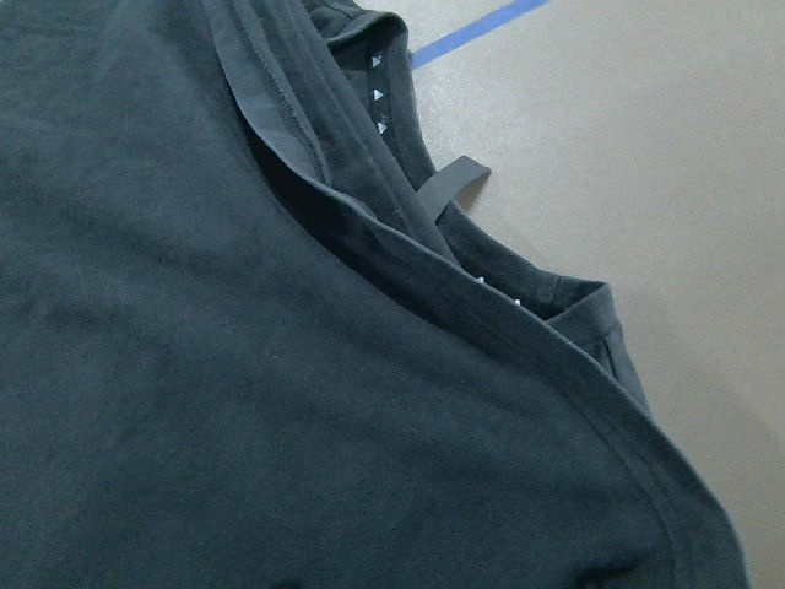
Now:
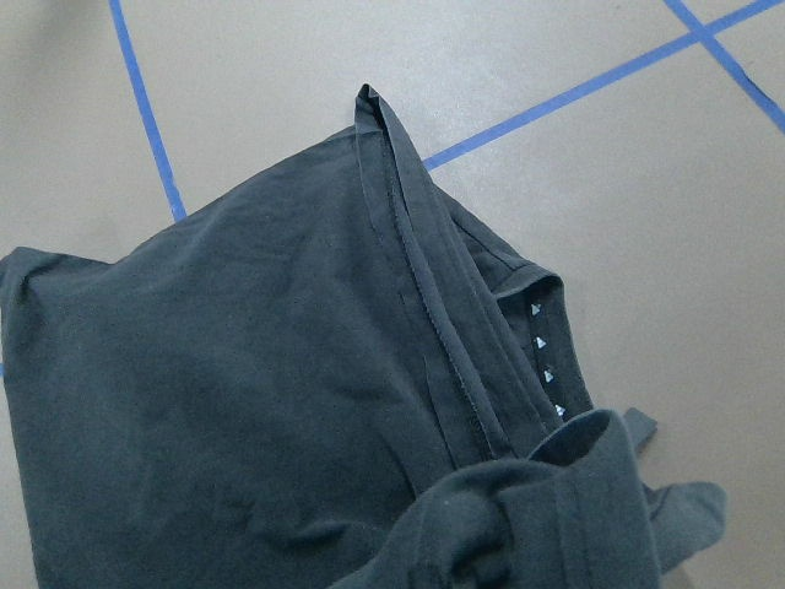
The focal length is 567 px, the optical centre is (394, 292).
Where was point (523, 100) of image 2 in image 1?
[480, 2]
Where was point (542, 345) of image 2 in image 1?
moved
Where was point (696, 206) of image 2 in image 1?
[718, 130]
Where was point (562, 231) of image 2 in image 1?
[539, 170]
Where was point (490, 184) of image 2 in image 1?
[439, 113]
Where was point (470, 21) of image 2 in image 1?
out of view
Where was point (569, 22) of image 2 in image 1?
out of view
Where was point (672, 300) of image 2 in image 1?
[695, 257]
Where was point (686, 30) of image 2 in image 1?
out of view
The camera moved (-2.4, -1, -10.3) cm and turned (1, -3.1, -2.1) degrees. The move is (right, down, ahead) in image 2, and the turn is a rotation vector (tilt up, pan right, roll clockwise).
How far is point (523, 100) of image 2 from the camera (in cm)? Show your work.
In image 1: (480, 2)
Lens distortion: small
With the camera's turn undone = (480, 2) rotated by (-1, 3.1, 2.1) degrees = (521, 15)
Disparity in y = 15 - 100 = -85 px
Pixels from centre = 15 - 292 = -277 px
Depth = (focal length * move down - pixels from centre * move ahead) / disparity = (567 * (-1) - (-277) * (-10.3)) / (-85) = (-567 - 2853.1) / (-85) = -3420.1 / (-85) = 40.2 cm
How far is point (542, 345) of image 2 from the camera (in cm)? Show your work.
In image 1: it moved, so can't triangulate
Depth by eye: about 33.3 cm
